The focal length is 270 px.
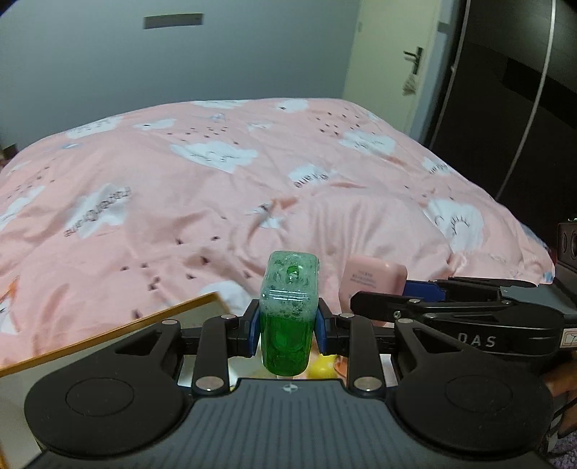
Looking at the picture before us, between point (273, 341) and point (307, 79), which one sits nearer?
point (273, 341)

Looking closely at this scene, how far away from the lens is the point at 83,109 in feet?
4.117

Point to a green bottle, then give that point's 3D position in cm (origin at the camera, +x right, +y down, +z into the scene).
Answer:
[287, 310], at (-0.1, 3.3, 12.4)

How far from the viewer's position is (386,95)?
78.45 inches

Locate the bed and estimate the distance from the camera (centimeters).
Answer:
[216, 202], 51.3 centimeters

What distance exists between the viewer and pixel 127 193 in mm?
455

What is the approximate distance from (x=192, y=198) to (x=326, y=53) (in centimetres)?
224.4

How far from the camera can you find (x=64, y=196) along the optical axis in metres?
0.415

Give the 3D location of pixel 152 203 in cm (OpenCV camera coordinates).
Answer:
(-25.5, -6.7, 45.3)

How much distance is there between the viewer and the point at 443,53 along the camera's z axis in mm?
1411

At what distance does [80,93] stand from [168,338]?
6.568ft

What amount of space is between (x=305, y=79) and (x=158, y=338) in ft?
8.111

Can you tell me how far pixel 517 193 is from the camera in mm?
1352

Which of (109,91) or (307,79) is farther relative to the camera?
(307,79)

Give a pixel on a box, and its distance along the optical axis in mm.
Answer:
[72, 353], 160 mm

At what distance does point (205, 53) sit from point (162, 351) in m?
2.068

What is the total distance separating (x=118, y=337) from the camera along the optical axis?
0.636 feet

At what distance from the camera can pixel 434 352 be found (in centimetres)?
7.7

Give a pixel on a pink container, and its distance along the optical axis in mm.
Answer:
(373, 276), 203 mm

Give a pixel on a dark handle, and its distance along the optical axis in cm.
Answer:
(416, 57), 159.7 cm

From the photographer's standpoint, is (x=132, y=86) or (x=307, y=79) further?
(x=307, y=79)

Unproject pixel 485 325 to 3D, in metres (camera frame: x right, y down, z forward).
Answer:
(0.100, 0.044, 0.105)
